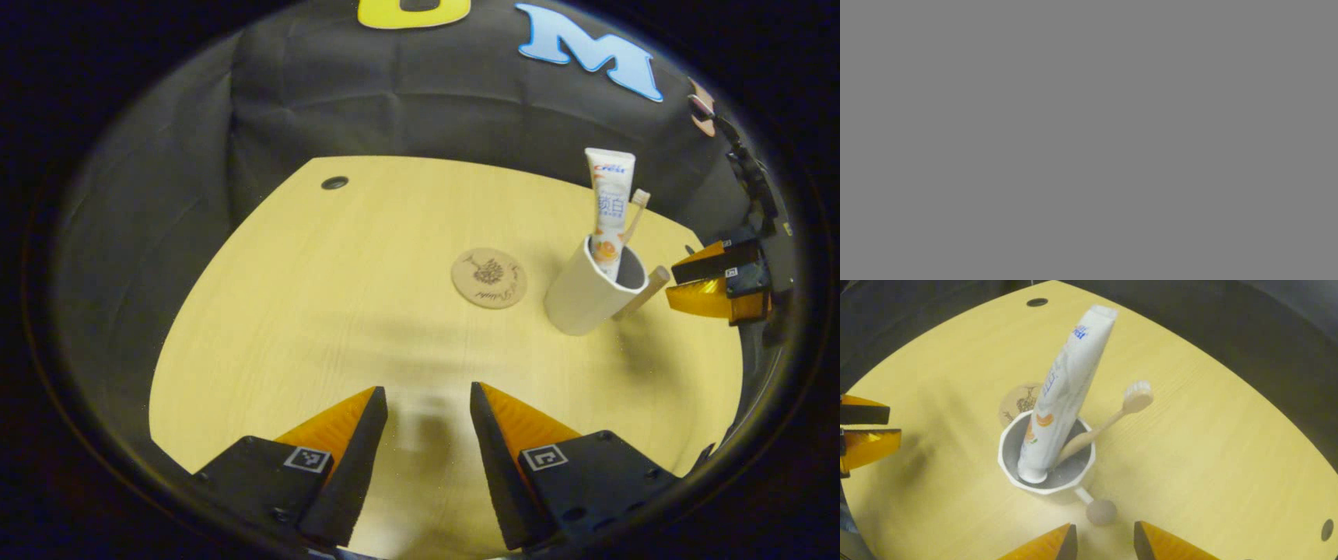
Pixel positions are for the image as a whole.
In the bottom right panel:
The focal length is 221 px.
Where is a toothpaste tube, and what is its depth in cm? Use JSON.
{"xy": [1067, 384], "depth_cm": 13.6}
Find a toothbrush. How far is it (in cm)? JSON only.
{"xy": [1137, 400], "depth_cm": 12.2}
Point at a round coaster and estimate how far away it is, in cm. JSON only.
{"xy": [1018, 401], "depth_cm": 29.4}
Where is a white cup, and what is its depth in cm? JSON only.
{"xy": [1057, 491], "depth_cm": 14.7}
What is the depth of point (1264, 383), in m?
0.372
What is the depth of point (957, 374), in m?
0.319
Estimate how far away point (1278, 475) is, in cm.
26.8
